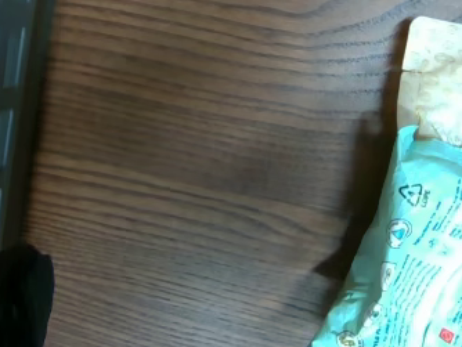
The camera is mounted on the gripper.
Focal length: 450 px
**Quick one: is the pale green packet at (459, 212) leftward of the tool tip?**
no

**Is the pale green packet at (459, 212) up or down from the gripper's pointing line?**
down

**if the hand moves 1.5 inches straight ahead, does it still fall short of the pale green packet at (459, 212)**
yes

